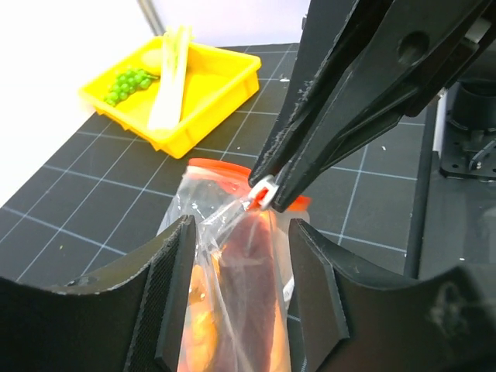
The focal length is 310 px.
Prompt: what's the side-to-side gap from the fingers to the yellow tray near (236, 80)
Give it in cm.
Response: left by 1.4 cm

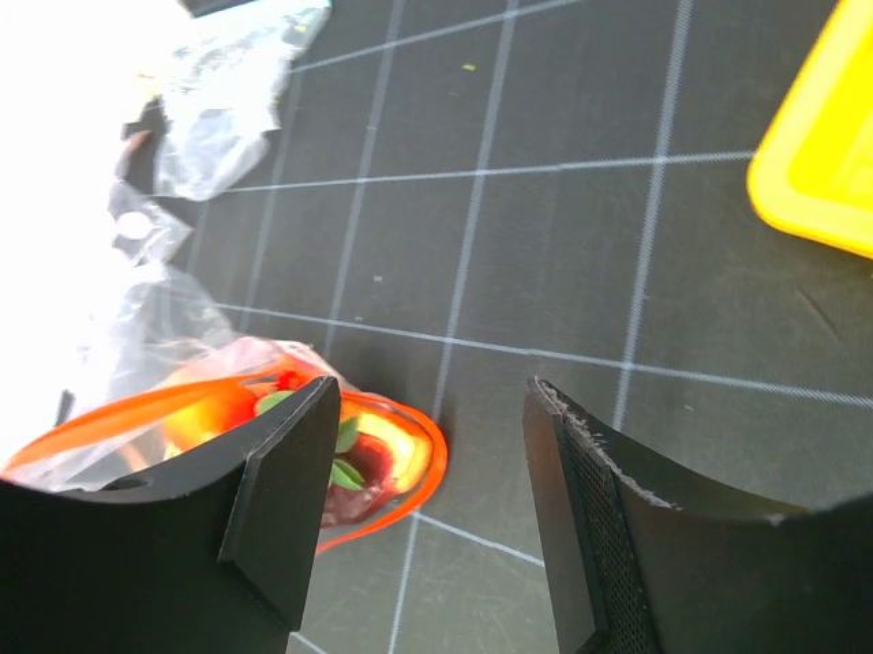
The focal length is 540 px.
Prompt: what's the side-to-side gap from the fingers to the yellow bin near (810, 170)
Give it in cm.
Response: right by 14.5 cm

